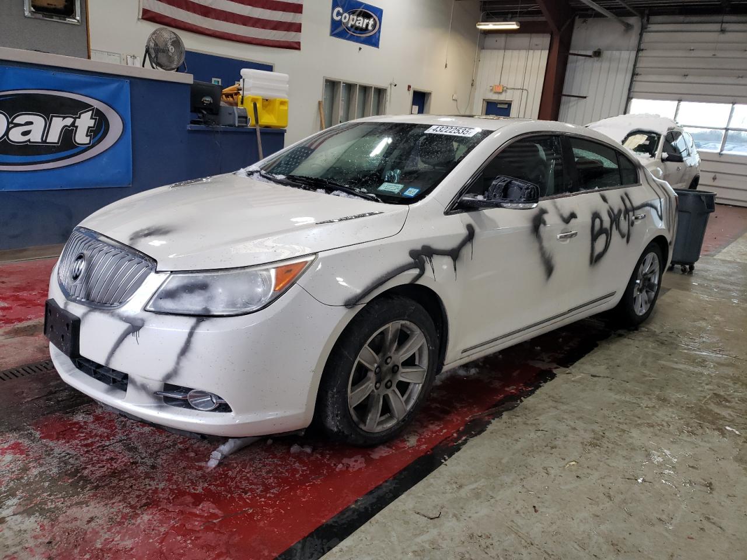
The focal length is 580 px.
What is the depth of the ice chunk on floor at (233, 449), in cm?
241.0
